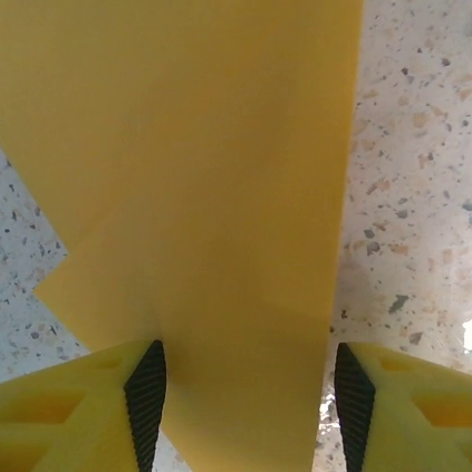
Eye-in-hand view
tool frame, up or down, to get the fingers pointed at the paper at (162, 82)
You'd move up.
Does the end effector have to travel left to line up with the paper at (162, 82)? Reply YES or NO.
YES.
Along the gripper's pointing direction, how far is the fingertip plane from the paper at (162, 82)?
Around 36 mm to go.
